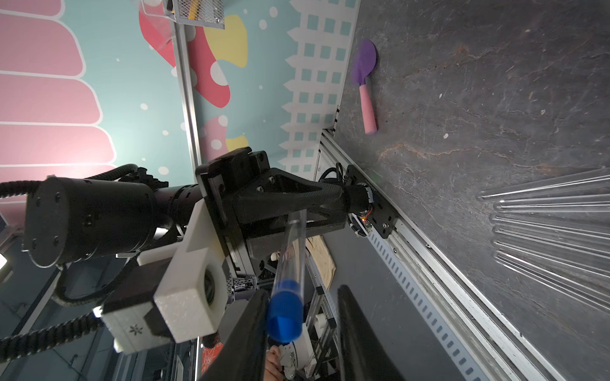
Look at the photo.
1. How far does the spot at pixel (396, 216) lie from the point of view of this shot? (Unit: centimetres) A rough figure will do.
43
2. Does the spot at pixel (67, 13) fall at a range of less than 20 cm from the camera? Yes or no?
No
3. Distance of the spot at pixel (427, 306) from the lens? (Unit: centimetres) A rough figure will do.
38
4. Is the spot at pixel (128, 155) in excess of 80 cm from the lens? Yes or no?
No
5. Judging by depth only, is the spot at pixel (173, 305) nearer to the viewer than the spot at pixel (342, 323)? Yes or no?
No
6. What's the range from the camera to the spot at pixel (350, 26)? (Unit: centimetres) A rough figure will do.
60
7. Determine the distance from the spot at pixel (67, 13) to the spot at pixel (350, 26). (Unit: centimetres) A rough figure will do.
64
